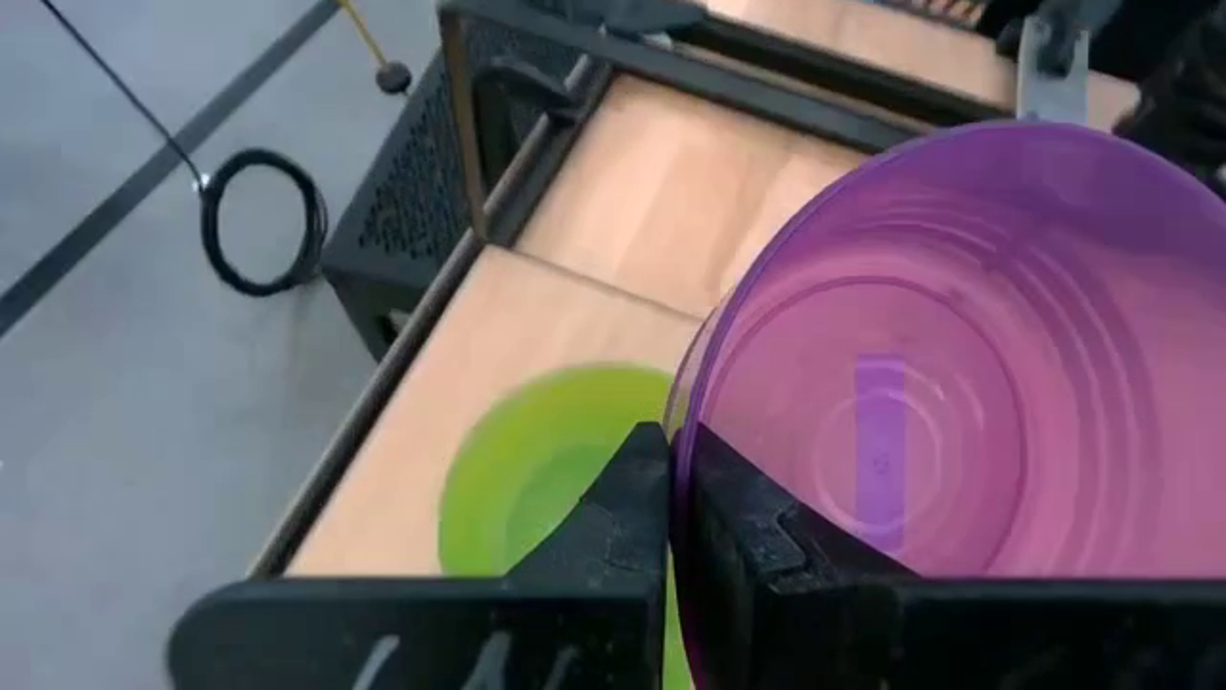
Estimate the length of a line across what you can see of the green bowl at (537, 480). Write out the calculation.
Physical size ≈ 9.4 cm
Edge pixels: (439, 555), (622, 365)
Size in the image = √((622 − 439)² + (555 − 365)²) = 264 px
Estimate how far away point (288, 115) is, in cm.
151.6
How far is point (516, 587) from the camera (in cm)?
3.5
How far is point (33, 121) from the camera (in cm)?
144.9
